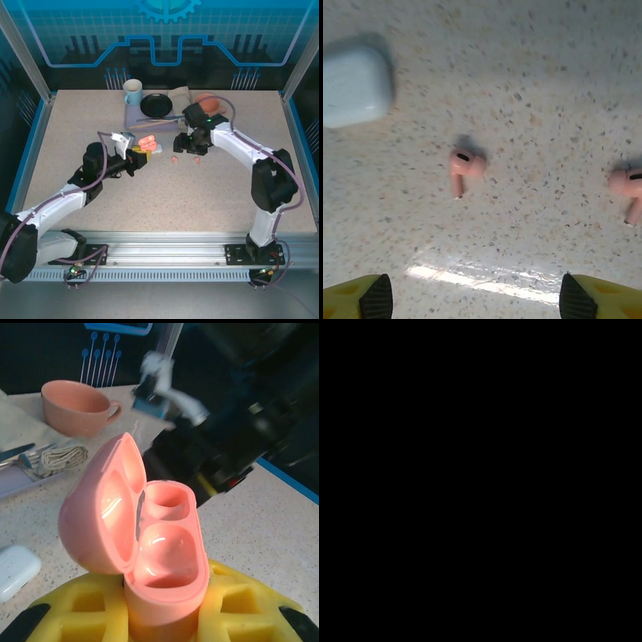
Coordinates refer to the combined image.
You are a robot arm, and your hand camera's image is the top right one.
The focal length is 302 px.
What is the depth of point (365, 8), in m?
0.19
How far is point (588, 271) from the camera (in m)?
0.18
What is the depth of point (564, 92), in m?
0.17
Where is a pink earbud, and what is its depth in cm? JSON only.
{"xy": [464, 166], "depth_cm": 17.8}
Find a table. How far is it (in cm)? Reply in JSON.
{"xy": [547, 68], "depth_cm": 16.5}
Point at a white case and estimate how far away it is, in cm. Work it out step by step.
Position in the image: (349, 87)
Edges: (341, 52), (356, 123)
Span in the image = sqrt((356 - 341)^2 + (123 - 52)^2) = 73 px
True span: about 4.3 cm
Distance = focal length * true span / span in the image = 302 * 4.3 / 73 = 17.8 cm
